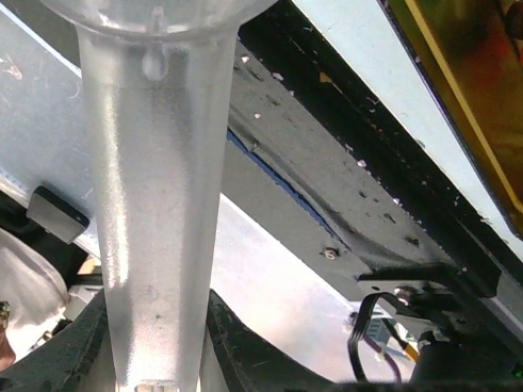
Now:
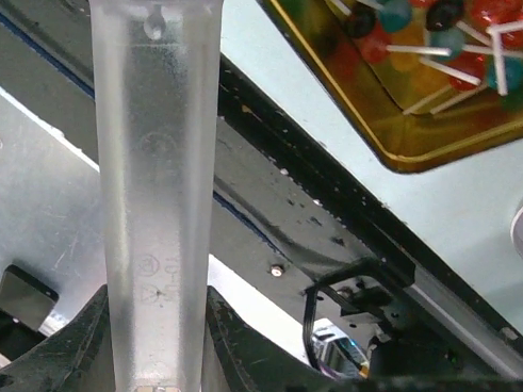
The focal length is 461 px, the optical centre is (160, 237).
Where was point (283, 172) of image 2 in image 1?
[360, 163]
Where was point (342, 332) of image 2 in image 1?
[393, 317]
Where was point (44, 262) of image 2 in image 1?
[74, 190]
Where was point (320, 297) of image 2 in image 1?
[375, 287]
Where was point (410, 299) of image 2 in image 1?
[484, 310]
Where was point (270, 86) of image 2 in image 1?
[364, 66]
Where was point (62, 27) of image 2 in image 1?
out of view
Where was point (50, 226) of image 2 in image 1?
[79, 161]
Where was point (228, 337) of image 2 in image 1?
on the gripper
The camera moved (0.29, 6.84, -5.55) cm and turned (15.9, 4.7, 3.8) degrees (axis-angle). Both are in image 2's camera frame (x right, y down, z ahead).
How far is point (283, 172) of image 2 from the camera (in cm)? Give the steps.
In image 1: (360, 163)
Lens distortion: small
Corrected for the turn = (360, 163) rotated by (-15.9, -4.7, -3.8) degrees = (314, 281)
Disparity in y = 281 - 172 = 109 px
Pixels from centre = 281 - 237 = 44 px
Depth = (focal length * move down - pixels from centre * move ahead) / disparity = (461 * 6.84 - 44 * (-5.55)) / 109 = (3153.24 - (-244.2)) / 109 = 3397.44 / 109 = 31.2 cm
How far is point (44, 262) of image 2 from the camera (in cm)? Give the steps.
In image 1: (74, 190)
Lens distortion: small
Corrected for the turn = (74, 190) rotated by (-15.9, -4.7, -3.8) degrees = (34, 327)
Disparity in y = 327 - 262 = 65 px
Pixels from centre = 327 - 237 = 90 px
Depth = (focal length * move down - pixels from centre * move ahead) / disparity = (461 * 6.84 - 90 * (-5.55)) / 65 = (3153.24 - (-499.5)) / 65 = 3652.74 / 65 = 56.2 cm
